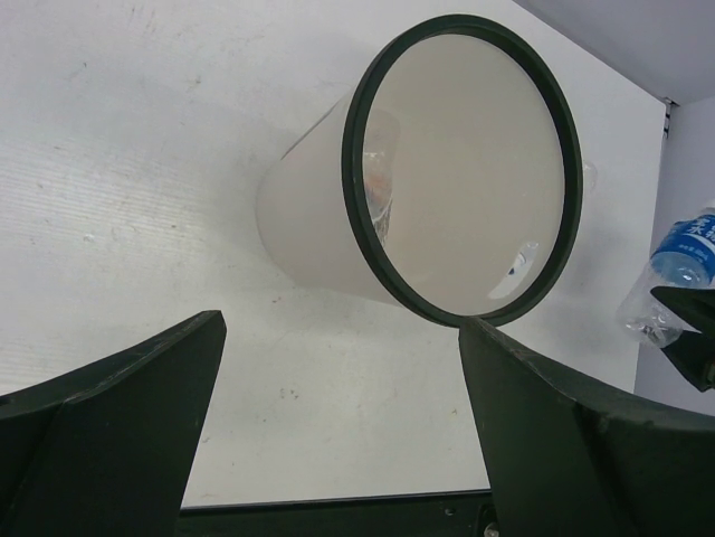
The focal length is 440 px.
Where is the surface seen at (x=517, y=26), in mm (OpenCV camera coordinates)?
(243, -368, 649)

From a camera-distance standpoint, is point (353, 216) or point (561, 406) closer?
point (561, 406)

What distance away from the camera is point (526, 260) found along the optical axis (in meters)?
0.333

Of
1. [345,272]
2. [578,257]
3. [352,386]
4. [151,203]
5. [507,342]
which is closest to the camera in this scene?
[507,342]

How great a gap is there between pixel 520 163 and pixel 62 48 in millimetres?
402

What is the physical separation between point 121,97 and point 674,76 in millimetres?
928

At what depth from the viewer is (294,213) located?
0.358m

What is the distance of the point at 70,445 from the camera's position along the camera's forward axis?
0.222ft

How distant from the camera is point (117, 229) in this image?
398 mm

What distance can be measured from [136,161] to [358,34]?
296mm

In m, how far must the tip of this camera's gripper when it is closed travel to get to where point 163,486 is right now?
0.070

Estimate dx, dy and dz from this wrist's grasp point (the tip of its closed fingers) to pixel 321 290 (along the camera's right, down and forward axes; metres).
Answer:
(-0.033, 0.002, 0.345)

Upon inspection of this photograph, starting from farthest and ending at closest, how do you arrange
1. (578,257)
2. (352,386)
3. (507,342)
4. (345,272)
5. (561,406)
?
(578,257) > (352,386) > (345,272) > (507,342) > (561,406)

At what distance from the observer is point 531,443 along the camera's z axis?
0.094 meters

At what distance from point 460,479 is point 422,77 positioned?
20.57 inches

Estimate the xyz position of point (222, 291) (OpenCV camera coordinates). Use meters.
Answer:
(-0.134, 0.018, 0.444)

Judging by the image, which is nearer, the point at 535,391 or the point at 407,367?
the point at 535,391

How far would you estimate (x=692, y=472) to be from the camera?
0.053 meters

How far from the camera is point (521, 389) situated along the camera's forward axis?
0.100 m

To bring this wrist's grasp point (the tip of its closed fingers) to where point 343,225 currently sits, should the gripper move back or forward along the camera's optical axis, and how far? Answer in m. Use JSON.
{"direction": "forward", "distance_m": 0.110}

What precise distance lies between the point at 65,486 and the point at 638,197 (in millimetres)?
944

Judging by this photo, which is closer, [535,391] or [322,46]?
[535,391]

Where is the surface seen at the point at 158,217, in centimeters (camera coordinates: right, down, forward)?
(-18.7, -5.3, 41.4)

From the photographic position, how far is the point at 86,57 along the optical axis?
0.386 m

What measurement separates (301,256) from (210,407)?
181 millimetres

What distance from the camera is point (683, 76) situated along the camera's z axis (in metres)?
0.803

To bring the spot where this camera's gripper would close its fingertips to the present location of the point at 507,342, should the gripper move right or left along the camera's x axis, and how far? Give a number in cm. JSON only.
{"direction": "right", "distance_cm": 4.6}
